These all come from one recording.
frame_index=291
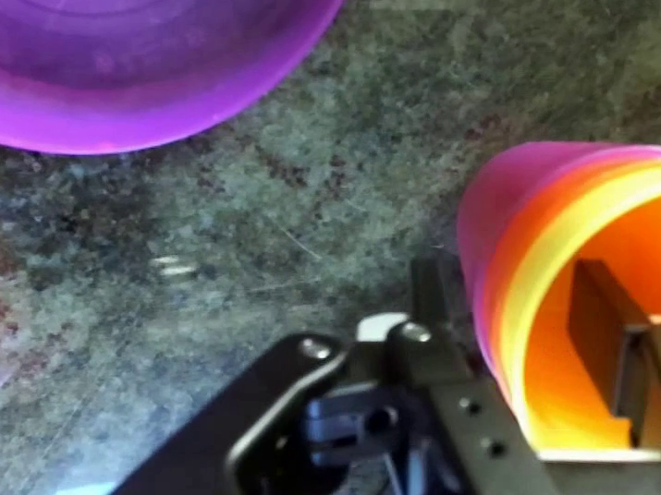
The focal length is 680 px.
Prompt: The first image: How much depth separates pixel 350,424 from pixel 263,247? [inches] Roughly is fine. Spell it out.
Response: five inches

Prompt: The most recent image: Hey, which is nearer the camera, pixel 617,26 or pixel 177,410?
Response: pixel 617,26

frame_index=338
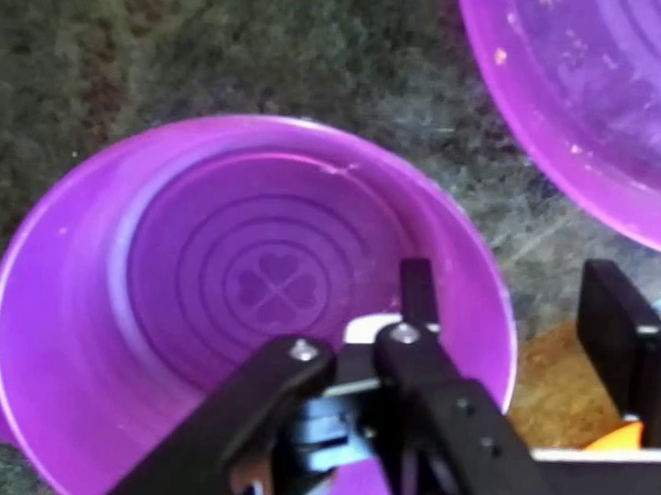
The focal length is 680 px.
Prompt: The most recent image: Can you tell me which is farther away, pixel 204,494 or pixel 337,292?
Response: pixel 337,292

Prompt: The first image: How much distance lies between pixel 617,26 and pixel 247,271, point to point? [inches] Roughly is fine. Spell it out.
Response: six inches

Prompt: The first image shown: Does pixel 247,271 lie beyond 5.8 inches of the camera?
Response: yes

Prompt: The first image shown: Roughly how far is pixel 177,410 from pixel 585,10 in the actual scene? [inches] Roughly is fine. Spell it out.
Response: eight inches

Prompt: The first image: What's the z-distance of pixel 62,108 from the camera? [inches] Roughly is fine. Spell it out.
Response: nine inches

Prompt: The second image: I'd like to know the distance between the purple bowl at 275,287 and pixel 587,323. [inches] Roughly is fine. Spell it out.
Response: three inches

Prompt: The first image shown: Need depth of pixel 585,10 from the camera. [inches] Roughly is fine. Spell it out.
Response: nine inches

